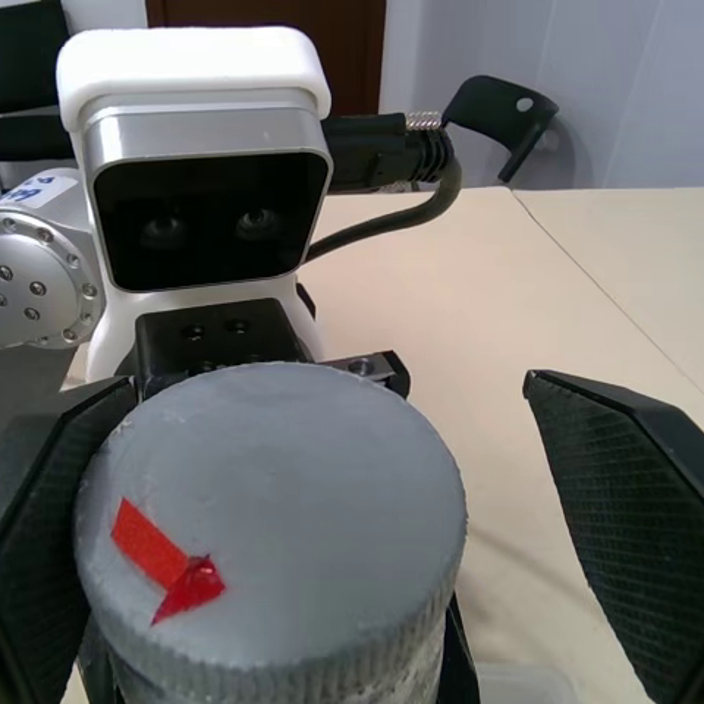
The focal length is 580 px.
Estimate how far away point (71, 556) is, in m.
0.068
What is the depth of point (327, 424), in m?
0.072
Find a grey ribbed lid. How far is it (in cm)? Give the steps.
Pixel: (294, 473)
Endpoints: (77, 533), (464, 533)
Span in the image = 464 - 77 = 387 px
Actual span ≈ 4.3 cm
Distance from the camera = focal length × actual span / span in the image = 580 × 4.3 / 387 = 6.4 cm
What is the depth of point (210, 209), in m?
0.105
